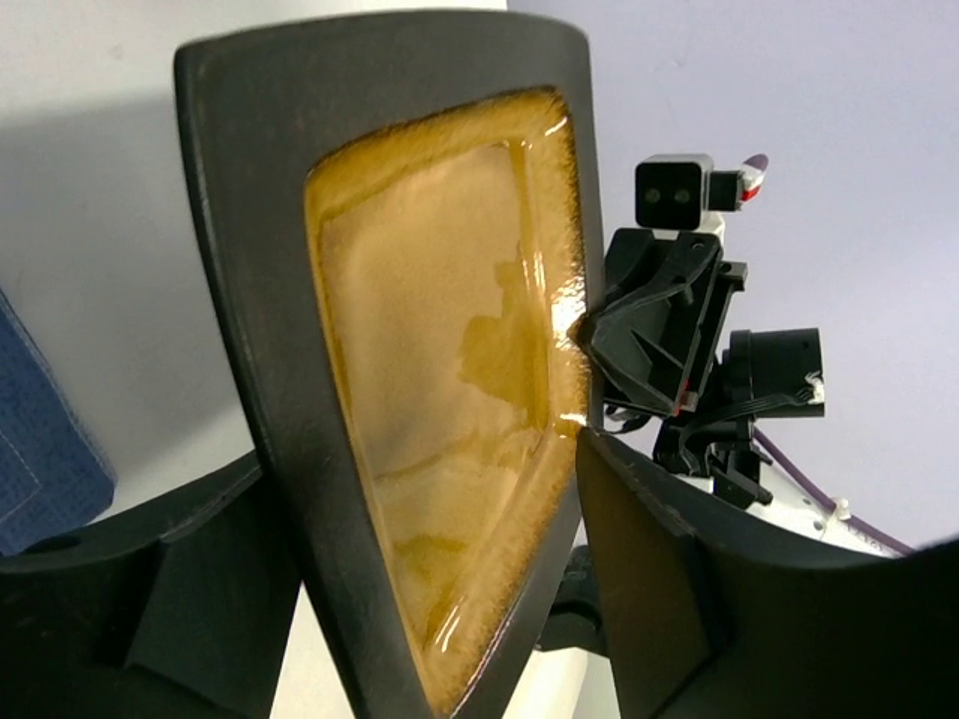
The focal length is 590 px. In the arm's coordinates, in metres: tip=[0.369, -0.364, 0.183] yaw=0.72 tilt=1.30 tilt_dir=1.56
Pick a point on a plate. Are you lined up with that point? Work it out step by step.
Plate: at (435, 375)
Spot straight below the gripper: (72, 401)
Offset right in the picture ≈ 0.004 m
Offset up in the picture ≈ 0.015 m
Picture right, in the arm's axes = (cos(yaw), sin(yaw)) = (cos(0.72), sin(0.72)) = (0.752, 0.659)
Picture up, in the arm's axes = (-sin(yaw), cos(yaw)) = (-0.659, 0.752)
Move = offset right * picture right + offset up * picture up = 0.004 * (0.752, 0.659) + 0.015 * (-0.659, 0.752) = (-0.007, 0.014) m
Goal = tip + move = (0.369, -0.364) + (-0.007, 0.014) = (0.362, -0.350) m
Distance to move = sqrt((-0.007)^2 + 0.014^2) = 0.016 m
Lined up (within 0.02 m)? 0.016 < 0.02, so yes
